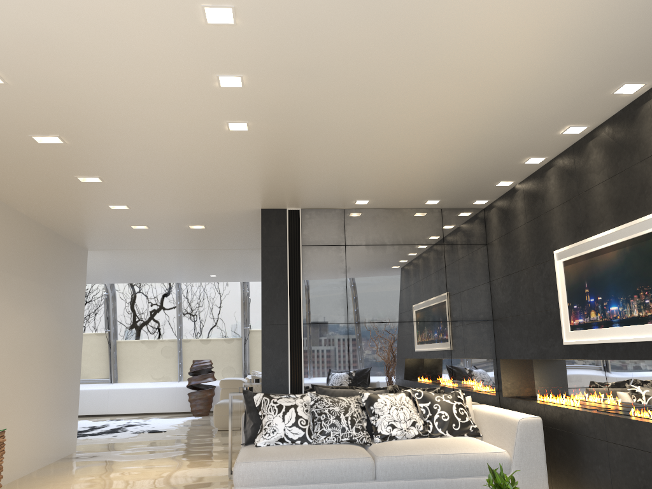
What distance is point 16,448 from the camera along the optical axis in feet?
20.3

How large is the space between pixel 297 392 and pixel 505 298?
2.45 meters

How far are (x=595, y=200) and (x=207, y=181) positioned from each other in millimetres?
3381

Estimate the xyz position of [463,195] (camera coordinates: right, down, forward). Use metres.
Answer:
(1.48, -0.53, 6.07)

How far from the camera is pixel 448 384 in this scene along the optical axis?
244 inches

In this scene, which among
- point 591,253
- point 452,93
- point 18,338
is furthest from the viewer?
point 18,338

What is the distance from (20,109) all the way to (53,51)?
0.91 meters

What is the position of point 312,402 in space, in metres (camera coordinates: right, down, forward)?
(-0.13, 1.51, 5.40)

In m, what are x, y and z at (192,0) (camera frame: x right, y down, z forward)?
(-0.63, -1.15, 2.67)

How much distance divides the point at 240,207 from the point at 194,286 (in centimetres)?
765

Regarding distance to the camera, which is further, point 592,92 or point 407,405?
point 407,405

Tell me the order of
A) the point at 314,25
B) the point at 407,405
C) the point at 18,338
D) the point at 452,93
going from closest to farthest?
the point at 314,25, the point at 452,93, the point at 407,405, the point at 18,338

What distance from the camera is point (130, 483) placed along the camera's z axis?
5.82 metres

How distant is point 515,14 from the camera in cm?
285

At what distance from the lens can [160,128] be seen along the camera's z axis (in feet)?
13.5

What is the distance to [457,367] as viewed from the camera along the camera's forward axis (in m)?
6.25

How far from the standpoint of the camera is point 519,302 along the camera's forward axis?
5.68m

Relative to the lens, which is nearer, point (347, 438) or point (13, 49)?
point (13, 49)

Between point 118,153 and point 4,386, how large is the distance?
3.08m

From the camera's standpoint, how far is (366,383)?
6.13 meters

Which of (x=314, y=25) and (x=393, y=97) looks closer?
(x=314, y=25)

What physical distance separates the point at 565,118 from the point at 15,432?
6.26 meters

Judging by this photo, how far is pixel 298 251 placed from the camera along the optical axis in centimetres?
636
